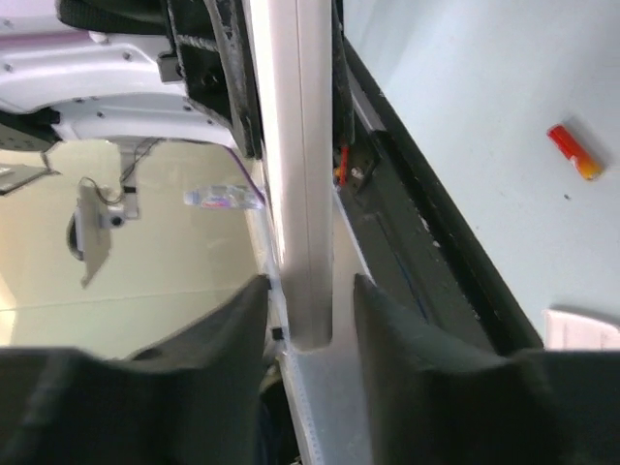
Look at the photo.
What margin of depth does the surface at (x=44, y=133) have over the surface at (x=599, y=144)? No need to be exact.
The surface at (x=44, y=133) is 13cm farther back.

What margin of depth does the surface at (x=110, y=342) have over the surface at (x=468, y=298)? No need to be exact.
The surface at (x=110, y=342) is 119cm farther back.

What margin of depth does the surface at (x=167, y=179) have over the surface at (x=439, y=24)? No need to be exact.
The surface at (x=167, y=179) is 130cm farther back.

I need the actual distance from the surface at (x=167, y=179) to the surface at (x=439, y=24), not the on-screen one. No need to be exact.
Looks like 151cm.

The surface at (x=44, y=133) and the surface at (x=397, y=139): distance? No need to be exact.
About 36cm, straight-line.

